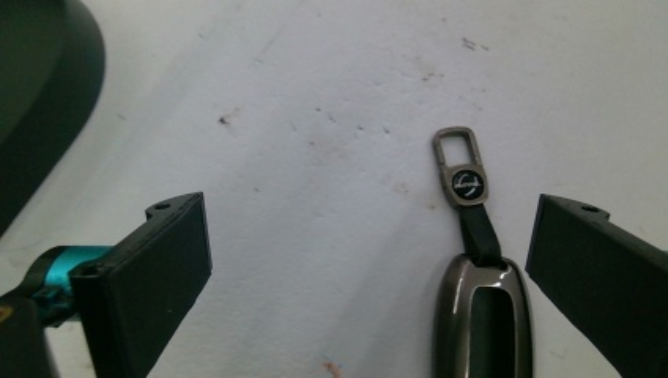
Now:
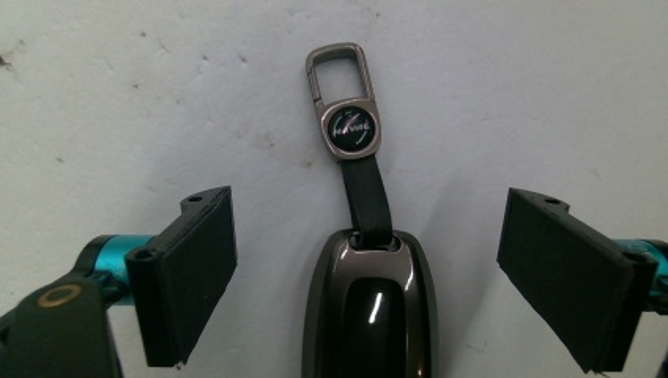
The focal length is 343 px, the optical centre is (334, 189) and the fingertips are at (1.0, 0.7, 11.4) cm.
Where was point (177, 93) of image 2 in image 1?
[340, 151]
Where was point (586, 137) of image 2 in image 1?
[633, 204]
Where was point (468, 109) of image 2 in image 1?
[546, 177]
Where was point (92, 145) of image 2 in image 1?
[279, 181]
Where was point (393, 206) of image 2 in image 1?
[500, 240]
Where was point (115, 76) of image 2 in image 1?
[298, 135]
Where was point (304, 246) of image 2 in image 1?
[429, 265]
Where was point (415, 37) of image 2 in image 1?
[506, 125]
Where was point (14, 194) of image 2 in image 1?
[224, 211]
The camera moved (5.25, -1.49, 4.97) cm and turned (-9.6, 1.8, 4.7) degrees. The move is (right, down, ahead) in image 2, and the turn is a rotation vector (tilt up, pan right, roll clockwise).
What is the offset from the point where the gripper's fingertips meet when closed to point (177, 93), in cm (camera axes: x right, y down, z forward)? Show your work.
In image 1: (340, 151)
Lens distortion: small
Corrected for the turn = (340, 151) rotated by (9.6, -1.8, -4.7) degrees = (324, 91)
Shift in x = 324 - 177 = 147 px
Pixels from centre = 324 - 334 = -10 px
Depth = (focal length × move right - pixels from centre × move ahead) / shift = (343 × 5.25 - (-10) × 4.97) / 147 = (1800.75 - (-49.7)) / 147 = 1850.45 / 147 = 12.6 cm
Right of the camera = (x - centre x) × depth / focal length = (177 - 334) × 12.6 / 343 = -5.8 cm
Down from the camera = (y - centre y) × depth / focal length = (93 - 189) × 12.6 / 343 = -3.5 cm
Offset = (right, down, depth) - fingertips = (-5.8, -3.5, 12.6) - (1.0, 0.7, 11.4) = (-6.8, -4.2, 1.2) cm
Would the fingertips close on that exact spot? no
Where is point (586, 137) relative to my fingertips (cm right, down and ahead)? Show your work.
In image 1: (633, 204)
Lens distortion: small
Corrected for the turn = (633, 204) rotated by (9.6, -1.8, -4.7) degrees = (616, 123)
Shift in x = 616 - 586 = 30 px
Pixels from centre = 616 - 334 = 282 px
Depth = (focal length × move right - pixels from centre × move ahead) / shift = (343 × 5.25 - 282 × 4.97) / 30 = (1800.75 - 1401.54) / 30 = 399.21 / 30 = 13.3 cm
Right of the camera = (x - centre x) × depth / focal length = (586 - 334) × 13.3 / 343 = 9.8 cm
Down from the camera = (y - centre y) × depth / focal length = (137 - 189) × 13.3 / 343 = -2.0 cm
Offset = (right, down, depth) - fingertips = (9.8, -2.0, 13.3) - (1.0, 0.7, 11.4) = (8.8, -2.7, 1.9) cm
Would the fingertips close on that exact spot? no
